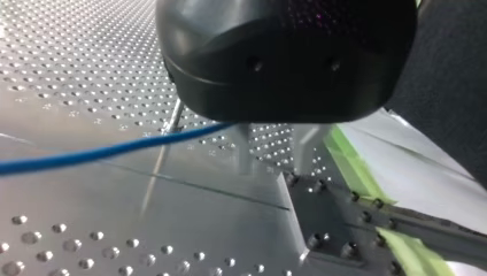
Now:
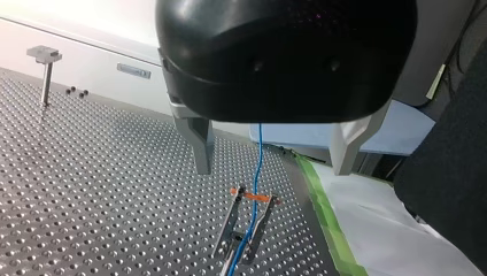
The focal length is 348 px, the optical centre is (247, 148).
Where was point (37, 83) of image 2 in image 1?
out of view
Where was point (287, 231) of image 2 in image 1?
hidden
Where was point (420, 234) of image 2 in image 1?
[389, 118]
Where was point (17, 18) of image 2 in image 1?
out of view
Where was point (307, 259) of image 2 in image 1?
hidden
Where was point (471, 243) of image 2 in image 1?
[435, 127]
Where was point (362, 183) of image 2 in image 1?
hidden
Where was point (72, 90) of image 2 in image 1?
out of view
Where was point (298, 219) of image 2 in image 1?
hidden
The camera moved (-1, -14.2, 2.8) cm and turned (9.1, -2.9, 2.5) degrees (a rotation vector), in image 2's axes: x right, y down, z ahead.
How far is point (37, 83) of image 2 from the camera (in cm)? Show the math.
Match in image 1: out of view, so can't triangulate
Depth ≈ 78.8 cm
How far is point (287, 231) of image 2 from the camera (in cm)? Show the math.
Match in image 1: hidden, so can't triangulate
Depth ≈ 54.5 cm
